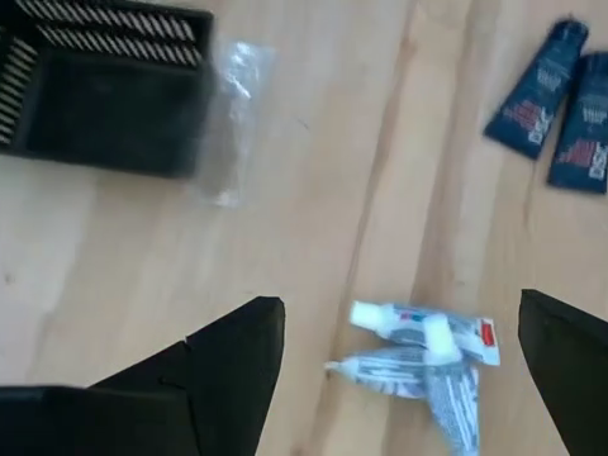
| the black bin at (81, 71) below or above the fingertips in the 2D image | above |
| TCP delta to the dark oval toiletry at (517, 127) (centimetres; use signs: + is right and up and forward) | [10.5, 2.5, 21.6] |
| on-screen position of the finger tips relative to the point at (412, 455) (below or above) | above |
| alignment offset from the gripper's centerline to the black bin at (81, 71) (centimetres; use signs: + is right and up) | [-22.1, 6.5] |
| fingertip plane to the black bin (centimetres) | 22.9 |
